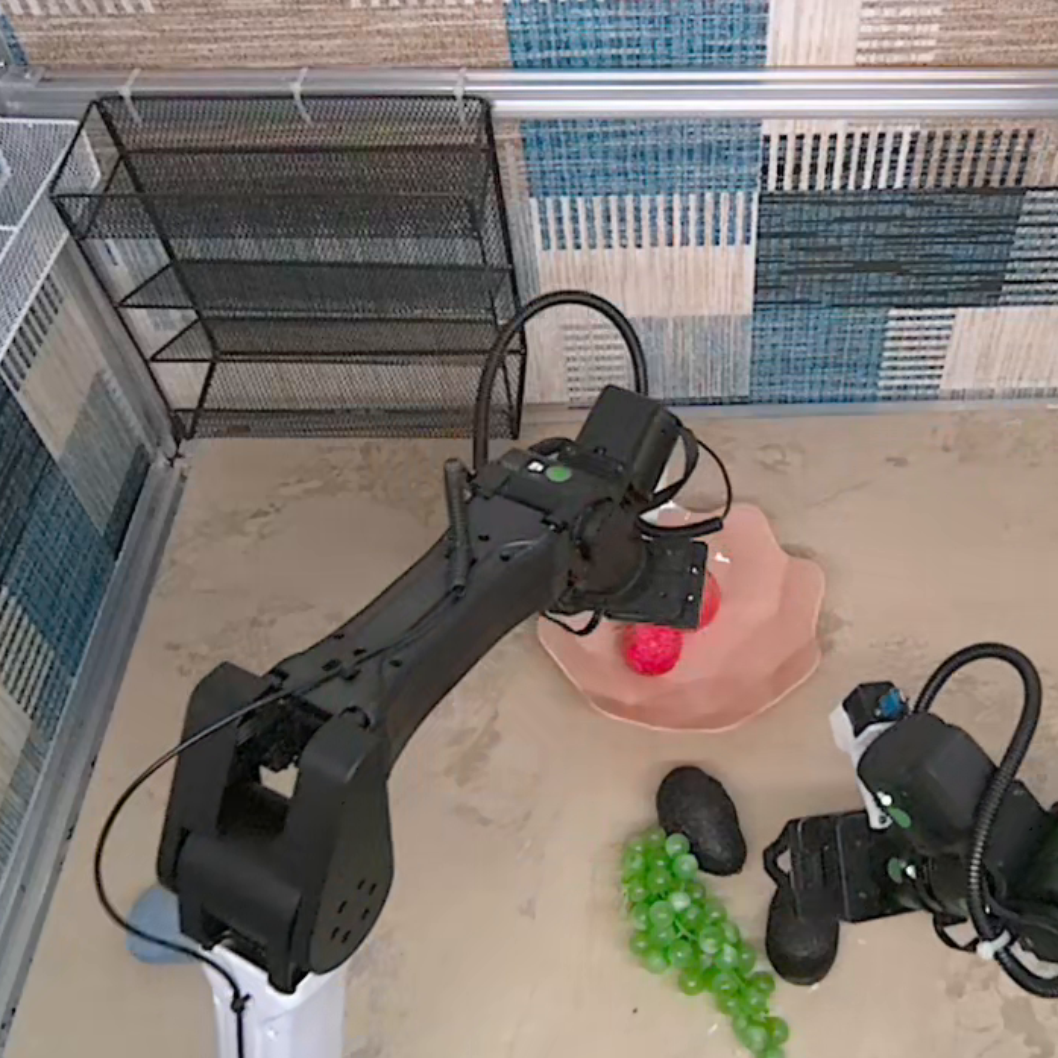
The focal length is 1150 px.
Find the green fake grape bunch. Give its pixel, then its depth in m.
(674, 925), 0.842 m
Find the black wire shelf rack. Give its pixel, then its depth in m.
(270, 267), 1.124 m
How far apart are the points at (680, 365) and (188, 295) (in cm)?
49.4
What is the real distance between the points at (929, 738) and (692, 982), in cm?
31.2
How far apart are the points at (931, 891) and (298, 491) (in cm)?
77.3
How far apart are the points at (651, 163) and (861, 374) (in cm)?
34.3
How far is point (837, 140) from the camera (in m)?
1.04
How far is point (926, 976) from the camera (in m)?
0.86
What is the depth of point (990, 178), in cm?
107.0
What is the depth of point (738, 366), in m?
1.23
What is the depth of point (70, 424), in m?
1.10
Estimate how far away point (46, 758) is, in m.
1.04
